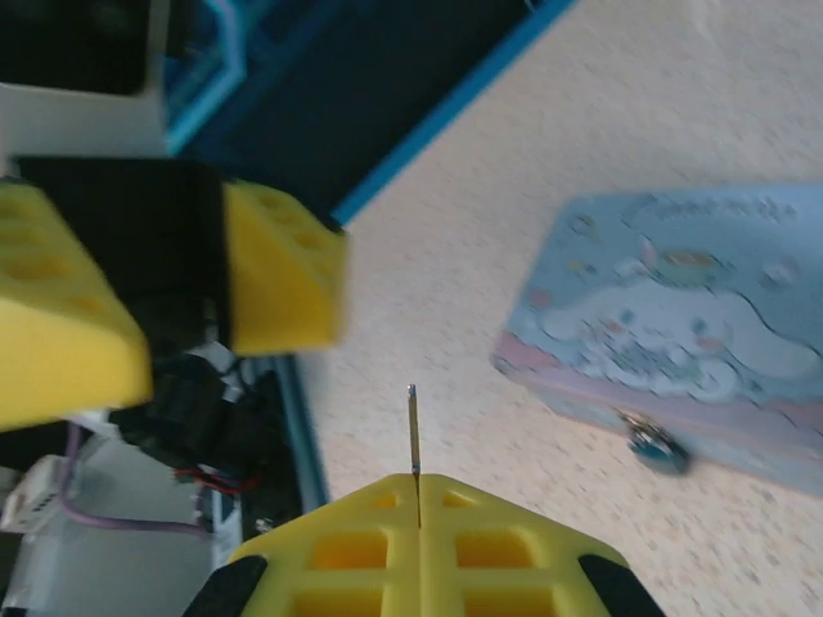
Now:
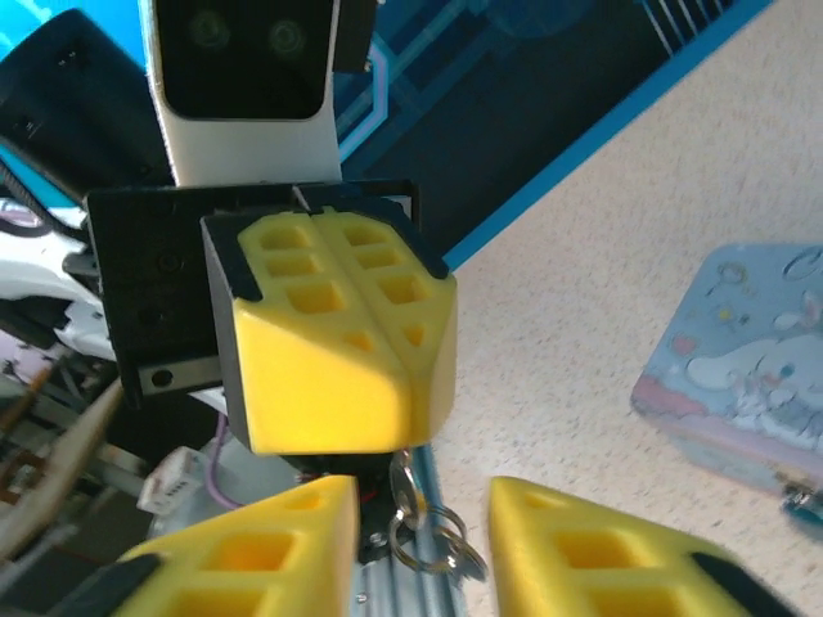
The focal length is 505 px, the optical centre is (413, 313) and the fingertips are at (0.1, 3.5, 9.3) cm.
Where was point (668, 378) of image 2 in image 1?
[525, 333]
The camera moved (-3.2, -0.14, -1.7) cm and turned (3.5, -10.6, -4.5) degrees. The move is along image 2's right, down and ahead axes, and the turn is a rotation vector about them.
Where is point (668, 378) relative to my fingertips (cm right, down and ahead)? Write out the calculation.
In image 1: (525, 333)
Lens distortion: small
Corrected for the turn = (525, 333) rotated by (-3.5, 10.6, 4.5) degrees = (626, 379)
Disparity in x = 626 - 668 = -42 px
Pixels from centre = 626 - 413 = 213 px
Depth = (focal length · move right - pixels from centre · move ahead) / disparity = (505 · (-3.2) - 213 · (-1.7)) / (-42) = (-1616 - (-362.1)) / (-42) = -1253.9 / (-42) = 29.9 cm
Right of the camera ≈ 15.2 cm
Down from the camera ≈ 3.9 cm
From the fingertips = (right, down, depth) - fingertips = (15.2, 3.9, 29.9) - (0.1, 3.5, 9.3) = (15.1, 0.4, 20.6) cm
Would closing now pinch that exact spot? no
